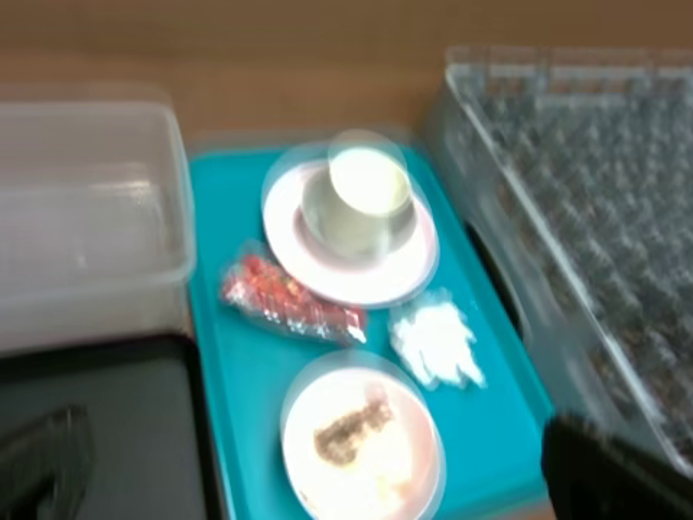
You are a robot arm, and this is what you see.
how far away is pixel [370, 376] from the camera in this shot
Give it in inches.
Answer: Its depth is about 15.4 inches.
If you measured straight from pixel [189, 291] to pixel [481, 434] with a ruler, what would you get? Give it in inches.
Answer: I'd say 11.6 inches.
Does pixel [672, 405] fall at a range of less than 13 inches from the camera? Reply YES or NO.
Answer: NO
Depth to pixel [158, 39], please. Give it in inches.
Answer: Approximately 23.2 inches.
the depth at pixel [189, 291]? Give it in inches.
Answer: Around 16.5 inches.
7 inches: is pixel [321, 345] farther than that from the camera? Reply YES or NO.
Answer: YES
